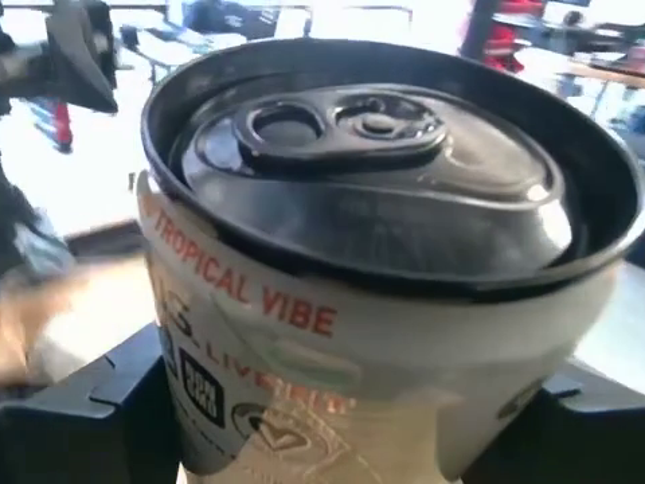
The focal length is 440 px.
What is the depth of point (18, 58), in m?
0.265
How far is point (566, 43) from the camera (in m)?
2.737
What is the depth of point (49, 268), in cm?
57.4
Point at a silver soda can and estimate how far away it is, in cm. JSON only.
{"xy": [394, 209], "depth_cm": 6.0}
